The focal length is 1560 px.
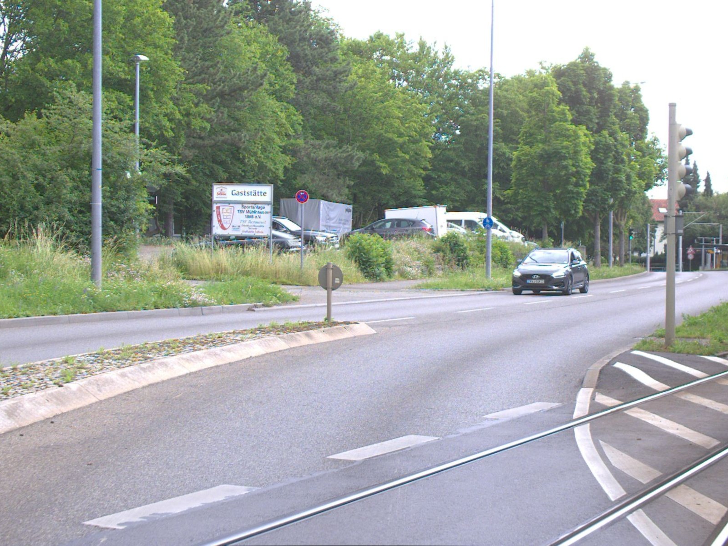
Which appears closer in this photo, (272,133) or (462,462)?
(462,462)

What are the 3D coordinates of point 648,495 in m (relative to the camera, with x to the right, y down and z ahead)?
(1.76, 1.37, 9.68)

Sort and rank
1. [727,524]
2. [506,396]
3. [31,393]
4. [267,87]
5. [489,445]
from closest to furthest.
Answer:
[727,524], [489,445], [31,393], [506,396], [267,87]

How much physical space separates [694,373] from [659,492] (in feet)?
30.8

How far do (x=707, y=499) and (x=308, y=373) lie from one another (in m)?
8.37

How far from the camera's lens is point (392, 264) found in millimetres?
54542

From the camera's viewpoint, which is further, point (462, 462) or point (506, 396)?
point (506, 396)

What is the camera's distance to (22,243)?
126 feet

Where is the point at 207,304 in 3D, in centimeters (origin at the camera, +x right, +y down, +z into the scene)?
(-297, 58, 2957)

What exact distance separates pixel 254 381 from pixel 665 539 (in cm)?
841

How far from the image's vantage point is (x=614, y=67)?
76.1m

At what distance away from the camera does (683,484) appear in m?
10.2

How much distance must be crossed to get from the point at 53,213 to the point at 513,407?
81.4 ft

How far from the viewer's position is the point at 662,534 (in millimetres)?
8368

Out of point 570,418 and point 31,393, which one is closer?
point 31,393

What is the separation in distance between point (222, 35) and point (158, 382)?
60146mm

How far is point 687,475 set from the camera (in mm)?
10561

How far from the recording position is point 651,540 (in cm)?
815

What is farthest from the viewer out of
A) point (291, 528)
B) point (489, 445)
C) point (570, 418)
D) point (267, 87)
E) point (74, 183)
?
point (267, 87)

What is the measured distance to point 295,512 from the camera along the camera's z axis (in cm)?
870

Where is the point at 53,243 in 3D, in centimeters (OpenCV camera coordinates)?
(-760, -71, 3803)

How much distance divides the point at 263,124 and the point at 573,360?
185 ft

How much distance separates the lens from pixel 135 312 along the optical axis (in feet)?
87.5
